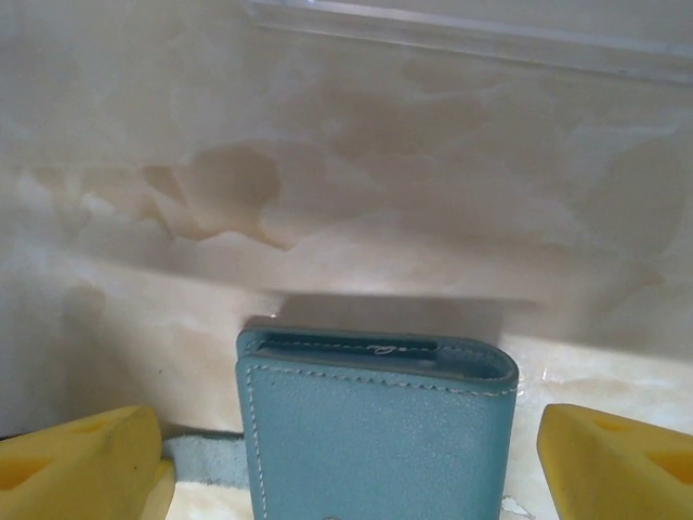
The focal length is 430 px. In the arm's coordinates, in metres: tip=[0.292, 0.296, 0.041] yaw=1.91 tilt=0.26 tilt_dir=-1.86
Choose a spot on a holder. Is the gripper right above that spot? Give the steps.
Holder: pixel (374, 434)
Spot straight below the gripper: (360, 391)
Error right in the image ≈ 0.004 m
Error up in the image ≈ -0.012 m
Image right, in the arm's axes = (cos(yaw), sin(yaw)) = (cos(1.91), sin(1.91)) = (-0.333, 0.943)
Image up, in the arm's axes = (-sin(yaw), cos(yaw)) = (-0.943, -0.333)
Move = error right * image right + error up * image up = 0.004 * (-0.333, 0.943) + (-0.012) * (-0.943, -0.333) = (0.010, 0.008) m
New position = tip + move = (0.292, 0.296) + (0.010, 0.008) = (0.302, 0.304) m
Distance to move = sqrt(0.010^2 + 0.008^2) = 0.013 m
Lined up (within 0.02 m)? 0.013 < 0.02, so yes
